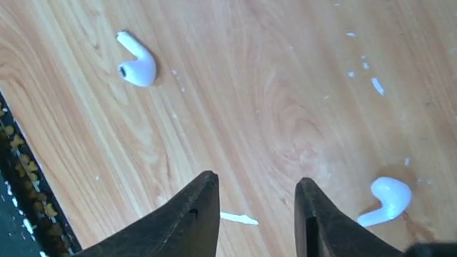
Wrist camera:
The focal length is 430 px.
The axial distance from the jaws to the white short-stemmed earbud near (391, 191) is 2.4 cm.
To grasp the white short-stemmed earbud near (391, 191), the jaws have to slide right.
